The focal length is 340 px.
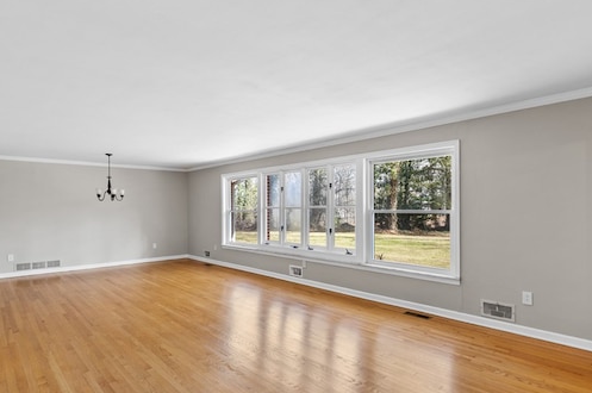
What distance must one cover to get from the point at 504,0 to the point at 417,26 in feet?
1.48

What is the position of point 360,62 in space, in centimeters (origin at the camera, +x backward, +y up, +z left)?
(-265, 101, -49)

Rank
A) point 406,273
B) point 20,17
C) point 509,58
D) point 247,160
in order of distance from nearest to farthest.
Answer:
1. point 20,17
2. point 509,58
3. point 406,273
4. point 247,160

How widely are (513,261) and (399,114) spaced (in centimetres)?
205

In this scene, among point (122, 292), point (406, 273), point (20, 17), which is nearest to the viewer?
point (20, 17)

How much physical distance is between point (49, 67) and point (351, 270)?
4.35 m

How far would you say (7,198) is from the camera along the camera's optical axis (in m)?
6.84

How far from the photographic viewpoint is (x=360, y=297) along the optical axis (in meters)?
5.13

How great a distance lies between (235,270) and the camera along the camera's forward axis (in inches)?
291

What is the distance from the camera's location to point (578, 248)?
3.31 m

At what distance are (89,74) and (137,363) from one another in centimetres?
248

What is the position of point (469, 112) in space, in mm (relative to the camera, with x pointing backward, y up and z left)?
(-4036, 968, -2016)

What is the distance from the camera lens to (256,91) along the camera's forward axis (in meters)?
3.27

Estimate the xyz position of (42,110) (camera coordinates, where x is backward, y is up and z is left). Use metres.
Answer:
(-3.80, 0.94, 2.77)

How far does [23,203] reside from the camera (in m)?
7.02

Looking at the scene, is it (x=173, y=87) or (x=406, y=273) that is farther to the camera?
(x=406, y=273)

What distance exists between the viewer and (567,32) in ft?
7.28

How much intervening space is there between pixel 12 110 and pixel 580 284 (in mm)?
6105

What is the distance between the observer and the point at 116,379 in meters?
2.70

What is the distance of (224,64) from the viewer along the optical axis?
268cm

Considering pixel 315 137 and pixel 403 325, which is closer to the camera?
pixel 403 325

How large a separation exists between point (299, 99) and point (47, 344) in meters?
3.53

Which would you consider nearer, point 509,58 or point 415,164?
point 509,58
